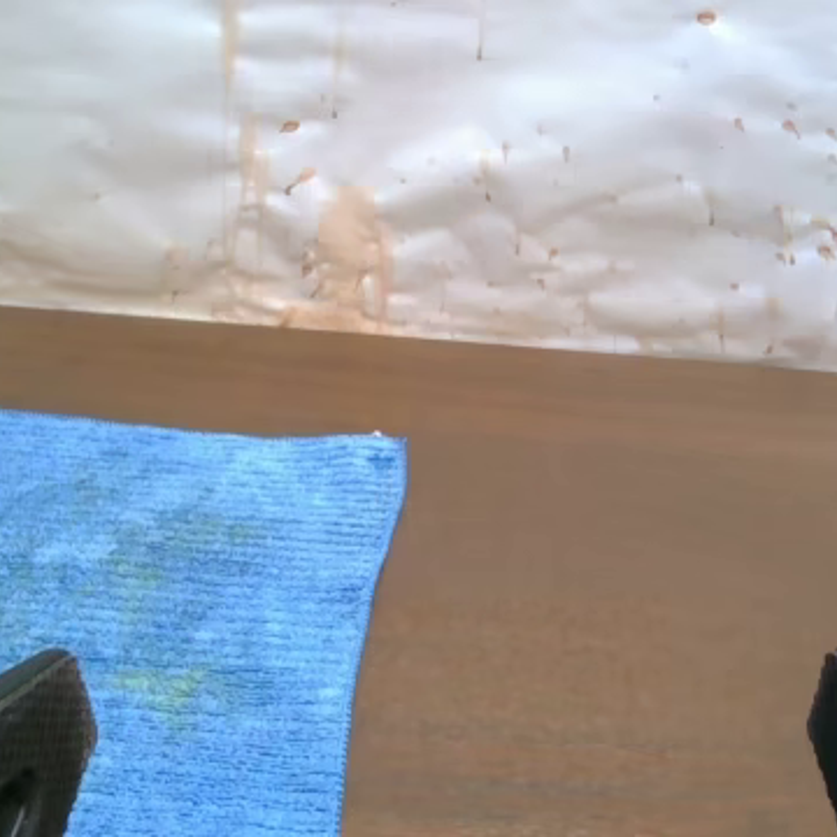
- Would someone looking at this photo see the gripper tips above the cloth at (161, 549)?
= no
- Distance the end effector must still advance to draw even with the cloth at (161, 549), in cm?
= 22.6
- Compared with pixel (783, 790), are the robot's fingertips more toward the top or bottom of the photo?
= top
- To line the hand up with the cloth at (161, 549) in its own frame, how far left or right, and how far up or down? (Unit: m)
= 0.150 left, 0.150 down
